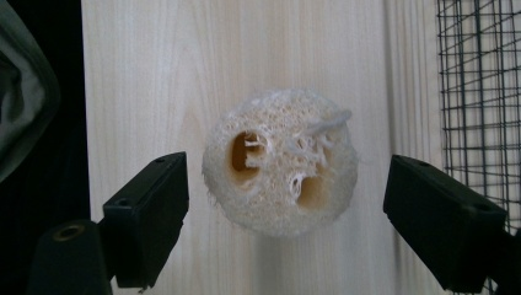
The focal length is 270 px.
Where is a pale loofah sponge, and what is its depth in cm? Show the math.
Pixel: (279, 157)
Endpoints: (280, 91), (280, 235)
Size in the image = 235 - 91 = 144 px
Physical size ≈ 5.7 cm
Depth = focal length · physical size / size in the image = 270 · 5.7 / 144 = 10.7 cm
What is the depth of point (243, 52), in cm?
18.2
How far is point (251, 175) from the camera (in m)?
0.107
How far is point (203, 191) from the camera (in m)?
0.180
